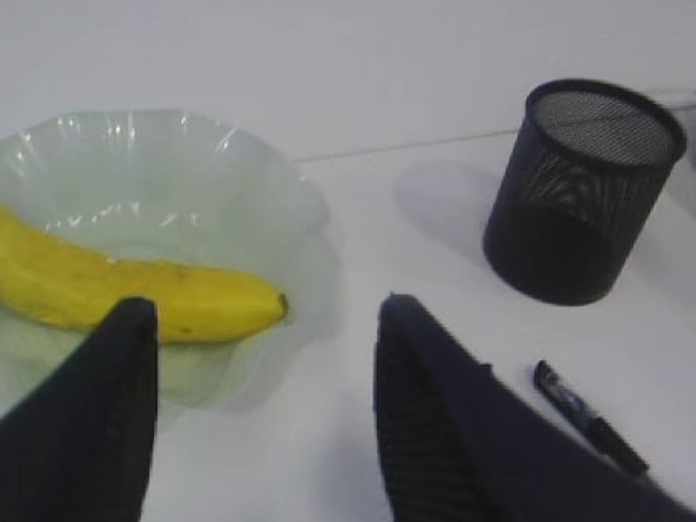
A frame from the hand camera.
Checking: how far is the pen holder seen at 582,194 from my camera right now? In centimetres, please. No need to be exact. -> 40 centimetres
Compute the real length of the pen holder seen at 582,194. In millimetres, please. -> 132 millimetres
